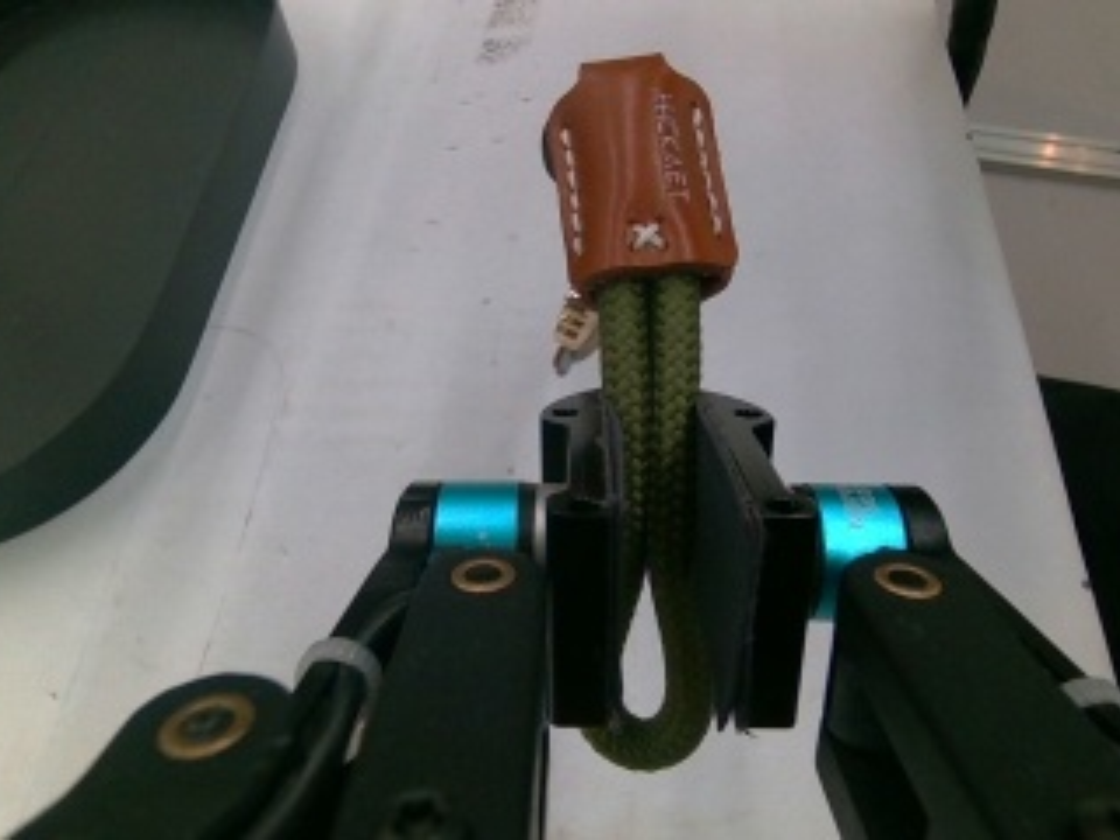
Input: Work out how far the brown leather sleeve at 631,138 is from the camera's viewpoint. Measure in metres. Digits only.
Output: 0.092
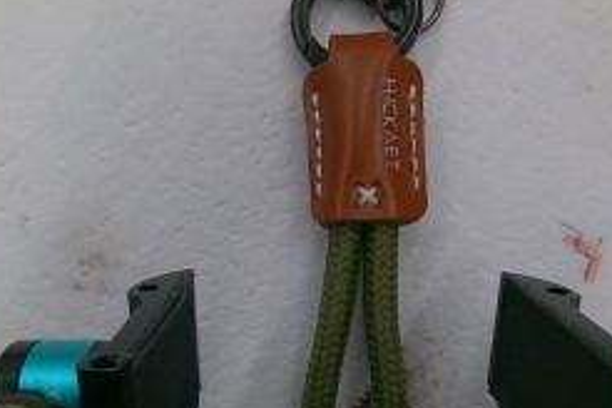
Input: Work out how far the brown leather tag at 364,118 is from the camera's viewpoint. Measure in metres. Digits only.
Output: 0.104
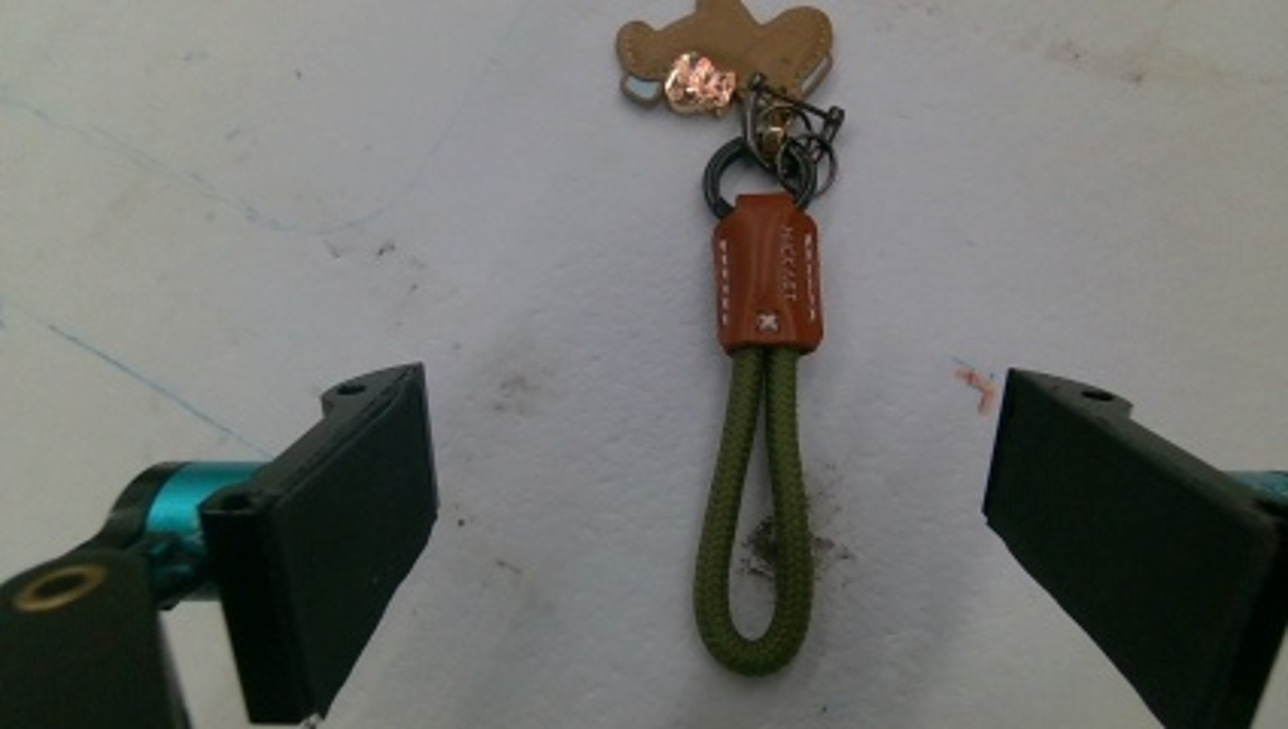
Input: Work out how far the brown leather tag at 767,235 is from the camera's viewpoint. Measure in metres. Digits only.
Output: 0.149
